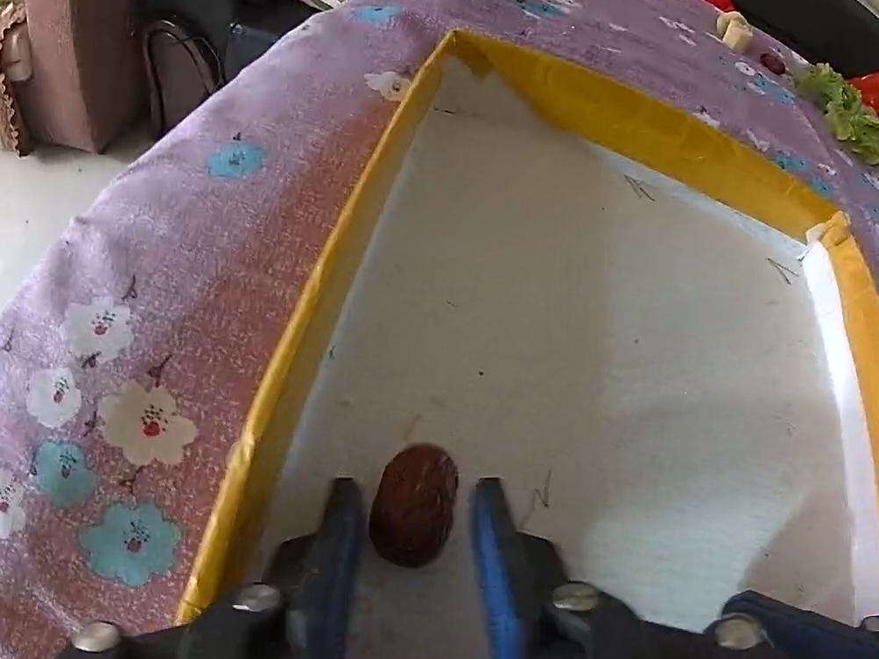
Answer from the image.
Actual length of the red date seen at x=413, y=506, please. Measure in mm. Roughly is fine.
Answer:
32 millimeters
Teleop here, how wide is the red date seen at x=413, y=506 so I can set the jaws, in mm? Roughly is fine.
Answer:
20 millimeters
